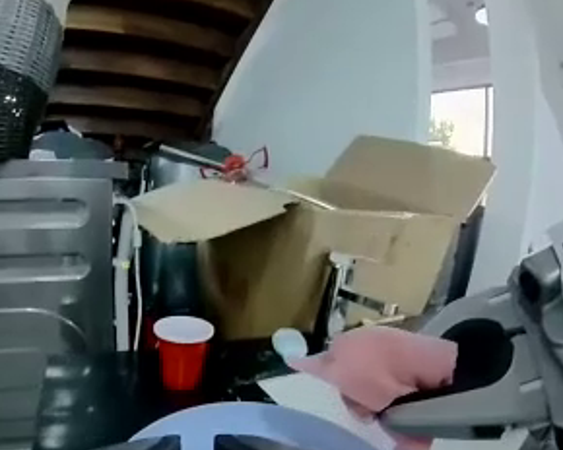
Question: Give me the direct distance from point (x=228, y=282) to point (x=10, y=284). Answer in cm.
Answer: approximately 49.8 cm

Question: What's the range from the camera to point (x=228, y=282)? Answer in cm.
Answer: approximately 72.9 cm

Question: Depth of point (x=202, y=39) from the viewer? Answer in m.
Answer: approximately 1.732 m

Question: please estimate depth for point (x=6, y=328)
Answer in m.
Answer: approximately 0.340 m

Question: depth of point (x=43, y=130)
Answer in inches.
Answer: approximately 39.6 in

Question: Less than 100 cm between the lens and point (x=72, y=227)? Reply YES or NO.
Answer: YES

